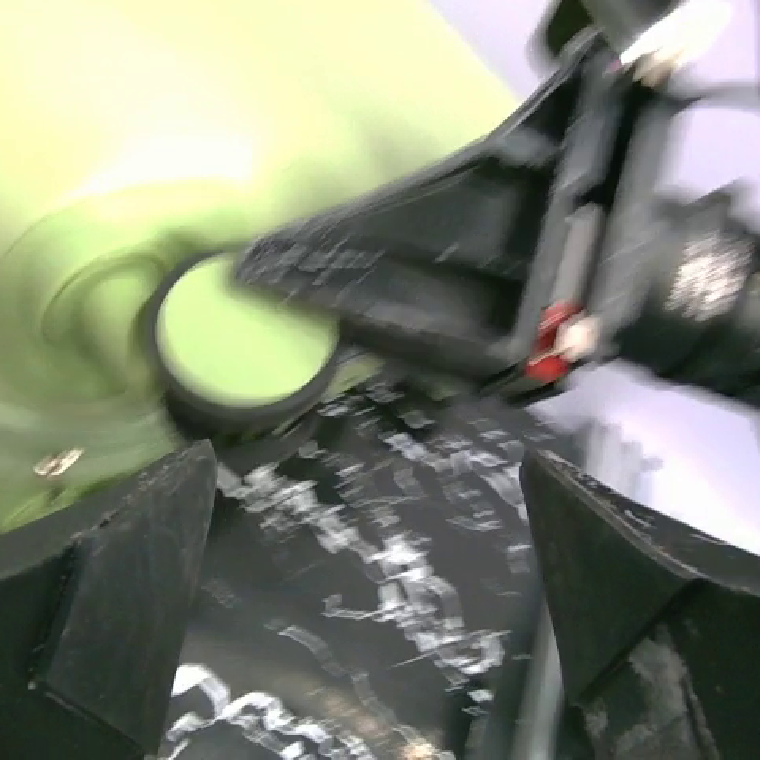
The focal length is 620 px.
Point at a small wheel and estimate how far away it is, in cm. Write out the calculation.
Location: (246, 363)
Edge pixels: (150, 302), (314, 405)
Apparent size = √((314 - 150)² + (405 - 302)²) = 194 px
Actual size ≈ 5.4 cm
Distance = focal length × actual size / apparent size = 620 × 5.4 / 194 = 17.3 cm
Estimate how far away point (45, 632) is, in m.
0.070
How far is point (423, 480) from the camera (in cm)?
48.2
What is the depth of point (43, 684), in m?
0.070
